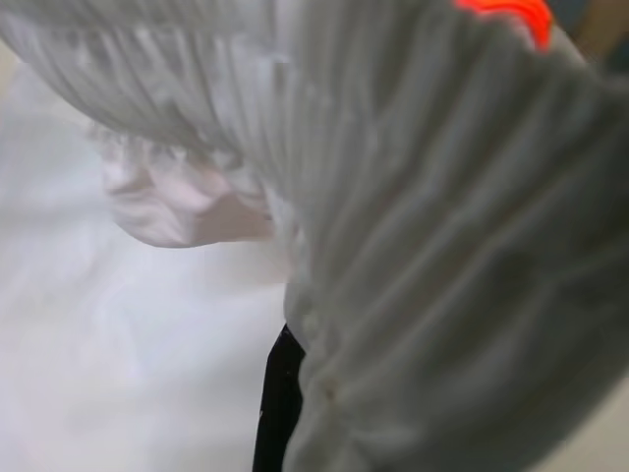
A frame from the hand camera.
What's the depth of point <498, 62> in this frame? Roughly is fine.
0.11 metres
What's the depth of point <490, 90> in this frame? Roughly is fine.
0.11 metres
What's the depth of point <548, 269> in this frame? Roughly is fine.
0.09 metres
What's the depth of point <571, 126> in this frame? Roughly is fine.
0.10 metres
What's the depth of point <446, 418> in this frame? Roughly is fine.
0.08 metres
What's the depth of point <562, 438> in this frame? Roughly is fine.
0.09 metres
